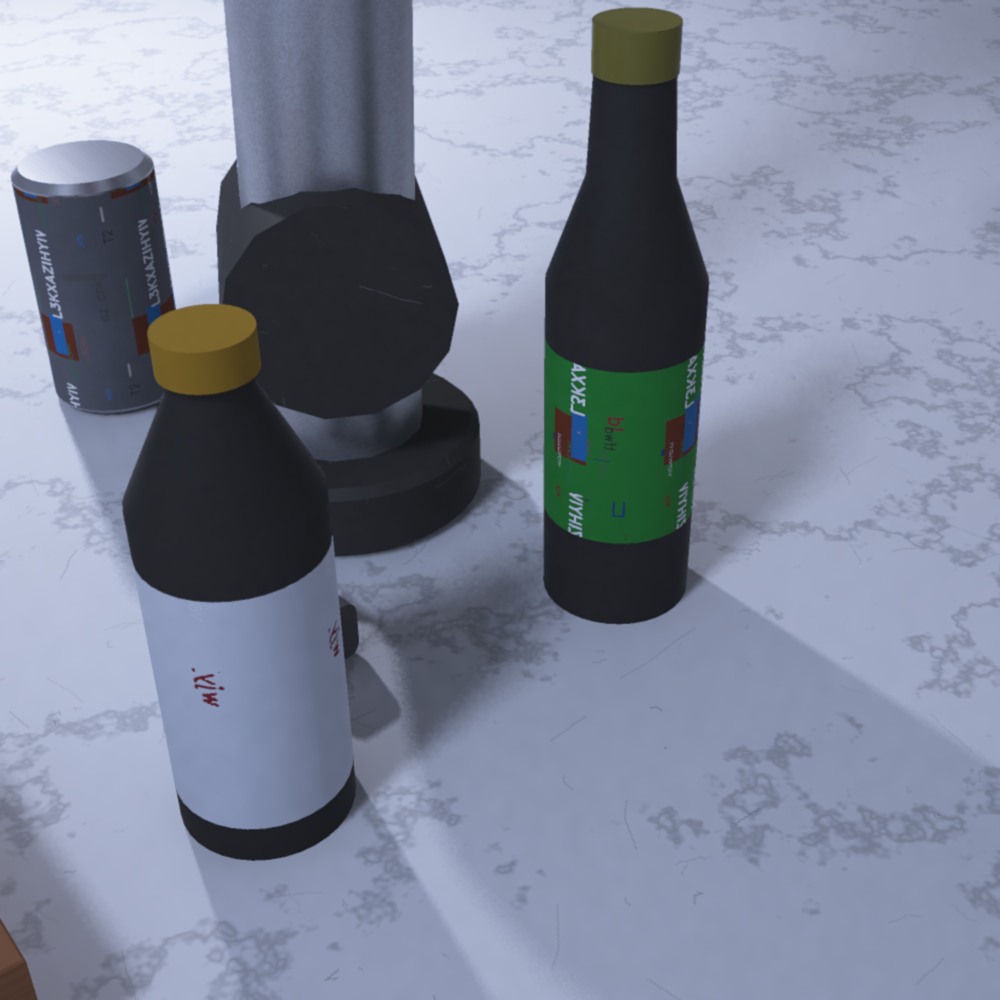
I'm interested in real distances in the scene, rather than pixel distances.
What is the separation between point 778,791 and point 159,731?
0.225 meters

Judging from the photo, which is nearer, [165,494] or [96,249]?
[165,494]

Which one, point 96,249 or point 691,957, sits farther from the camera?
point 96,249

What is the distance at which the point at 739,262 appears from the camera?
33.94 inches

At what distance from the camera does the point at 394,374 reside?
579 mm

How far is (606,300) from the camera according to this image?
499 mm

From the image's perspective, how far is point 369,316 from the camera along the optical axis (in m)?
0.563

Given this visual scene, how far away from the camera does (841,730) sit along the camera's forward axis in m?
0.522

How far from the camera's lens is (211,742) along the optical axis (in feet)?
1.463

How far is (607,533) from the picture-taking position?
1.808 ft

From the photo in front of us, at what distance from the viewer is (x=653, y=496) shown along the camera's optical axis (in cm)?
54.3

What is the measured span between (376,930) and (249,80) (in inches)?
12.13

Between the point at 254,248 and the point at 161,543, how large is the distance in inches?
6.71

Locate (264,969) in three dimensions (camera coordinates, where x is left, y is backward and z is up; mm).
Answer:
(72, -438, -144)

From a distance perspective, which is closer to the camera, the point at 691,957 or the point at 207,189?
the point at 691,957

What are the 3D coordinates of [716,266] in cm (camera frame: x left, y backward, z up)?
(-13.0, -85.8, 14.0)

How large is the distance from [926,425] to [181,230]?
48.3 cm
